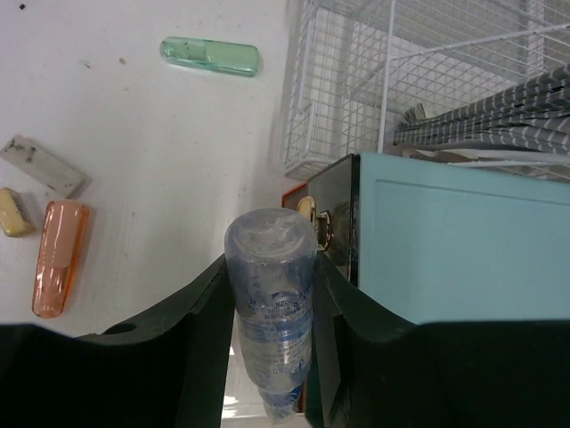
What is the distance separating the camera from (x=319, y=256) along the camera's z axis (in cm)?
13.6

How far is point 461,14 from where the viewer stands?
1.373ft

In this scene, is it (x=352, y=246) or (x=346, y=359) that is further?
(x=352, y=246)

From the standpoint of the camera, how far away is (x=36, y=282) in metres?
0.249

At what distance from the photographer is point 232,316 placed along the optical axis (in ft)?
0.431

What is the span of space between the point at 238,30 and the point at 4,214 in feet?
0.802

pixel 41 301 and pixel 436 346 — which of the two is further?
pixel 41 301

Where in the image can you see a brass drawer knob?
(312, 220)

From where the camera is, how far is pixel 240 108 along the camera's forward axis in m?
0.321

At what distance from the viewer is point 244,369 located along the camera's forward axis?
0.299 metres

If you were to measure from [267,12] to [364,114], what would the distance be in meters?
0.137

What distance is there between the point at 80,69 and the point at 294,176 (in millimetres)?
198

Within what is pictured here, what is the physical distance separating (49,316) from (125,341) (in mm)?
242

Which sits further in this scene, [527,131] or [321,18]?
[321,18]

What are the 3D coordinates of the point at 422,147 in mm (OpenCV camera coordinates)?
(117, -59, 302)

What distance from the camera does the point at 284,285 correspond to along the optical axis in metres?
0.126

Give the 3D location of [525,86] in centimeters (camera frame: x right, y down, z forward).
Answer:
(14.3, -7.8, 20.9)

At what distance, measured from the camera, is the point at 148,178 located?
0.290m
